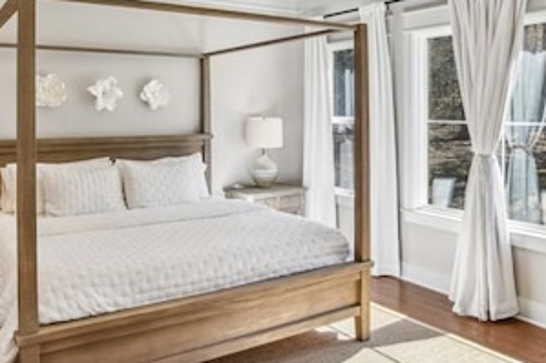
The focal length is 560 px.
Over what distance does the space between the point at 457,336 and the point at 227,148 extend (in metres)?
2.70

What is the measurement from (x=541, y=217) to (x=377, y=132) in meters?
1.42

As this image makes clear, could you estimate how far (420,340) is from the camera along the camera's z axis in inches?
145

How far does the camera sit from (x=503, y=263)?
402cm

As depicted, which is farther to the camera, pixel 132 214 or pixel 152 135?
pixel 152 135

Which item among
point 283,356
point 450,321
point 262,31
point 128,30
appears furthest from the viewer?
point 262,31

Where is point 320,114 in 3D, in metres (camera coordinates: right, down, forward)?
(0.46, -0.69, 5.55)

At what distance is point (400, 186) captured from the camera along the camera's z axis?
4.84 m

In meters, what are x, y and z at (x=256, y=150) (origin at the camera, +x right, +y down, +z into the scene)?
(-0.18, -0.33, 5.69)

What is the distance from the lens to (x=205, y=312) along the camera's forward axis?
9.57 feet

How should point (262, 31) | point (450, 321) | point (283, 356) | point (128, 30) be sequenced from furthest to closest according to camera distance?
point (262, 31) → point (128, 30) → point (450, 321) → point (283, 356)

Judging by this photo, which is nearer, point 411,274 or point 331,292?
point 331,292

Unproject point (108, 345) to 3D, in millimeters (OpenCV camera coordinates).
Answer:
(-769, 750, 2640)

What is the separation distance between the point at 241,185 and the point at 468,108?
2.35 m

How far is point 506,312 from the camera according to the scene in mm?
4030

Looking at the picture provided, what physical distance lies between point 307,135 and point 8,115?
2.82 m

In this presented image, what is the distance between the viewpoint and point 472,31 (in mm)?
4001

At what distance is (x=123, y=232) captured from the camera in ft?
11.1

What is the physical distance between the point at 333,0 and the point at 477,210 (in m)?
2.48

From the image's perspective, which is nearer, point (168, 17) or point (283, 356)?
point (283, 356)

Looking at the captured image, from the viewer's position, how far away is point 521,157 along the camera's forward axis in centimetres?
408

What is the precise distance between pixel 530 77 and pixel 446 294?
1761mm

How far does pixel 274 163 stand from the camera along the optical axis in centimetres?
572
